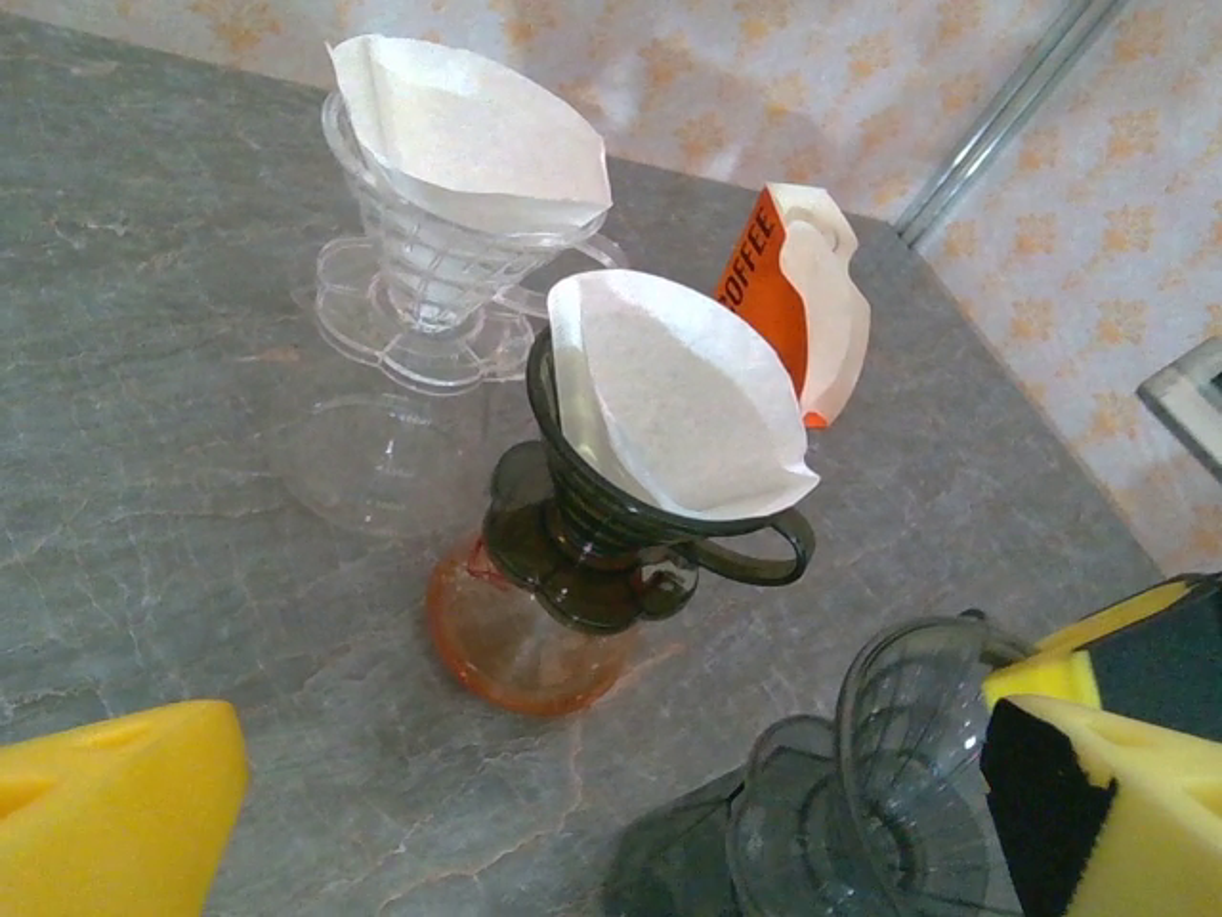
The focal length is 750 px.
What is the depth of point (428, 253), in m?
0.259
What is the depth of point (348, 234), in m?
0.510
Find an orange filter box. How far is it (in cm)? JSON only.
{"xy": [787, 281], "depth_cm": 52.8}
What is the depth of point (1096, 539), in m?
0.658
